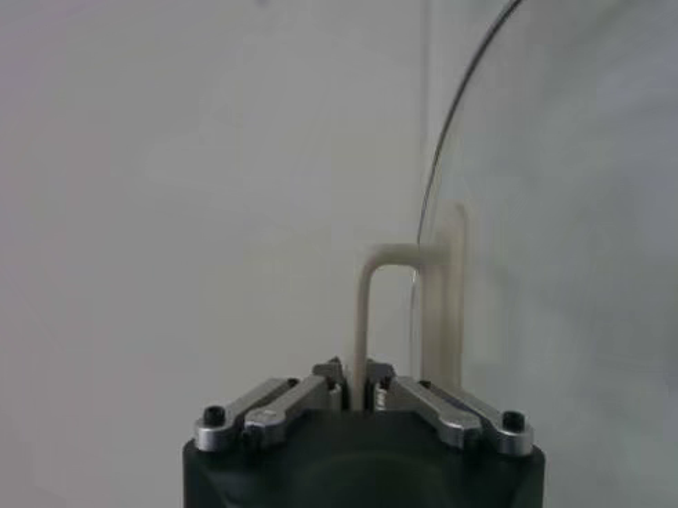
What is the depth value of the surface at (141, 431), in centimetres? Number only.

58

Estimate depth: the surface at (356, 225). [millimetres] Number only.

576

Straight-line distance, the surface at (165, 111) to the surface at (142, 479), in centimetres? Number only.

47

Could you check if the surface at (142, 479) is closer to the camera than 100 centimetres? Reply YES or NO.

YES.

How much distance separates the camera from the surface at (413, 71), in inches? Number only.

22

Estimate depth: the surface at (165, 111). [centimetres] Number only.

56

